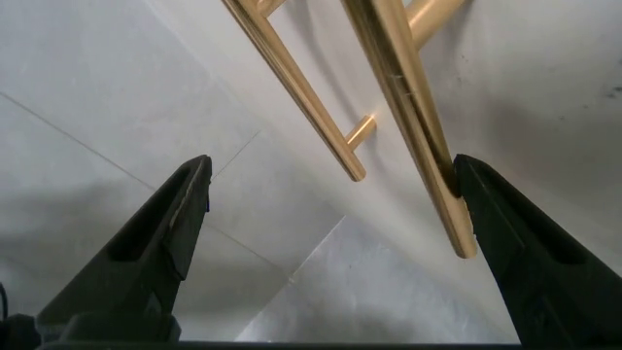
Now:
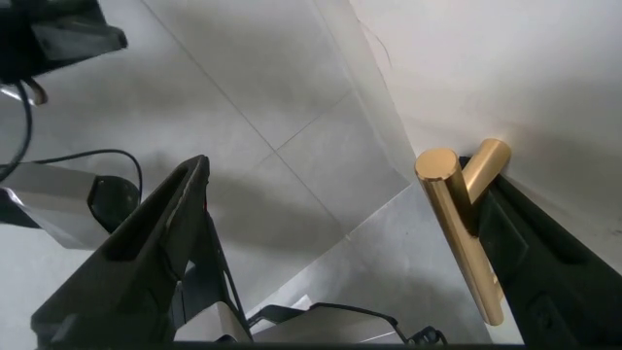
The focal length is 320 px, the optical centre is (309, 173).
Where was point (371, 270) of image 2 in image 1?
[318, 315]
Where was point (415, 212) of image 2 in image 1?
[353, 242]
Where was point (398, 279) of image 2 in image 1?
[346, 320]
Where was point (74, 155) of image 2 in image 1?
out of view
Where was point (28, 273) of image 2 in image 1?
out of view
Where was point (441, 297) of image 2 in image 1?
[391, 332]
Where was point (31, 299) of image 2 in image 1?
out of view
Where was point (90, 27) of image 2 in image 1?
moved
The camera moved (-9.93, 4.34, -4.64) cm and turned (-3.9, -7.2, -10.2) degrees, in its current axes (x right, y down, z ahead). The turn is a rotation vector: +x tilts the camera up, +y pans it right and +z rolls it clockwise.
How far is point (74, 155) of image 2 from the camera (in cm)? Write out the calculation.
Same point in image 1: out of view, so can't triangulate
Depth by eye: about 62.8 cm
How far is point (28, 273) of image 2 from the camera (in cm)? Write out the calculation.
Same point in image 1: out of view, so can't triangulate
Depth by eye: about 68.7 cm
